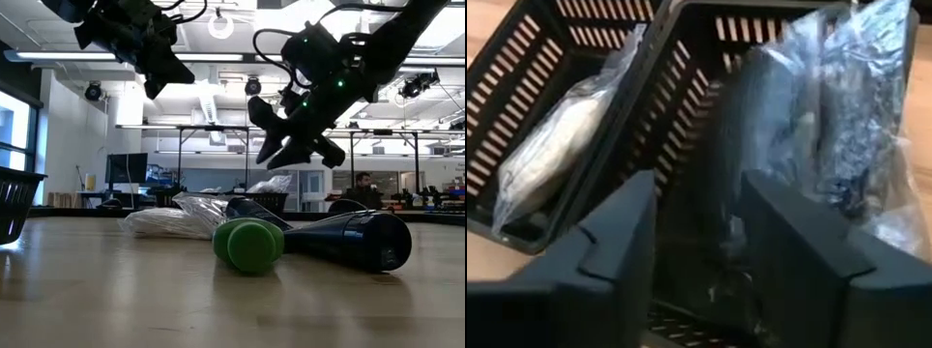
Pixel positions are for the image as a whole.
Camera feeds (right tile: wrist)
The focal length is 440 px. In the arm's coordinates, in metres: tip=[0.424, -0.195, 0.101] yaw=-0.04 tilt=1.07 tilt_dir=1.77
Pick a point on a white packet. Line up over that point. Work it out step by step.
White packet: pixel (559, 143)
Going straight down, the gripper lands at: (786, 294)
Offset right in the image ≈ -0.081 m
Offset up in the image ≈ 0.060 m
Image right, in the arm's axes = (cos(yaw), sin(yaw)) = (cos(-0.04), sin(-0.04)) = (0.999, -0.040)
Image up, in the arm's axes = (-sin(yaw), cos(yaw)) = (0.040, 0.999)
Move = offset right · image right + offset up · image up = -0.081 · (0.999, -0.040) + 0.060 · (0.040, 0.999) = (-0.079, 0.063) m
Target = tip + move = (0.424, -0.195) + (-0.079, 0.063) = (0.345, -0.132) m
Length of the move = √((-0.079)² + 0.063²) = 0.101 m
Lined up to begin with (within 0.02 m)? 0.101 ≥ 0.02, so no
